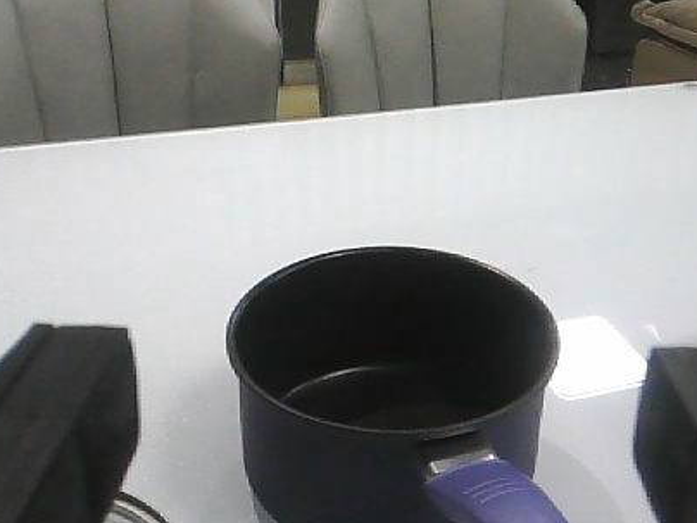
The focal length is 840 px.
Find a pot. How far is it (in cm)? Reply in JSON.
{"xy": [395, 366], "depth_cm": 53.2}
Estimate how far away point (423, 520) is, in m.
0.391
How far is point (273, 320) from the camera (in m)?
0.483
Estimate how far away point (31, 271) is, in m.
0.650
